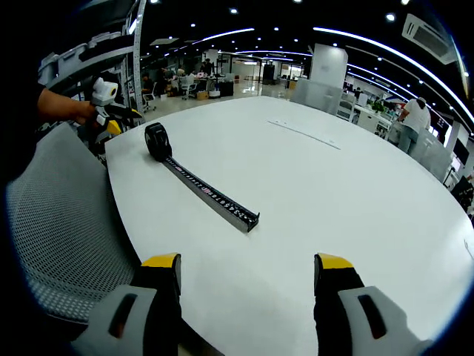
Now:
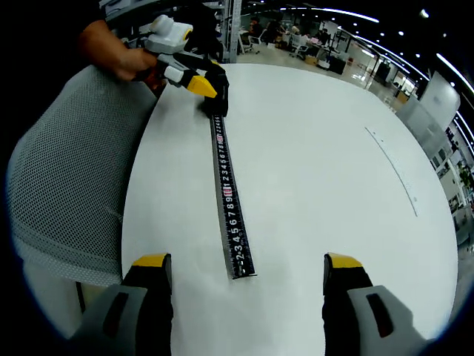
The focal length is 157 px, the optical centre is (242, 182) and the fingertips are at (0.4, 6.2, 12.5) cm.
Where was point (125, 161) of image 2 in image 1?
[105, 209]
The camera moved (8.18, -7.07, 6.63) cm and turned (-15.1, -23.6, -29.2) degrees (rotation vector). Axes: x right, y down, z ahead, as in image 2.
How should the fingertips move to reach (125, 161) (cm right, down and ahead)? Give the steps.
Same point in image 1: (105, 209)
Lens distortion: too large to triangulate
Depth by eye ≈ 22.8 cm
Right of the camera ≈ -21.6 cm
Down from the camera ≈ -4.0 cm
Offset = (right, down, depth) - fingertips = (-21.6, -4.0, 22.8) - (0.4, 6.2, 12.5) = (-22.0, -10.2, 10.3) cm
Between the fingers? no
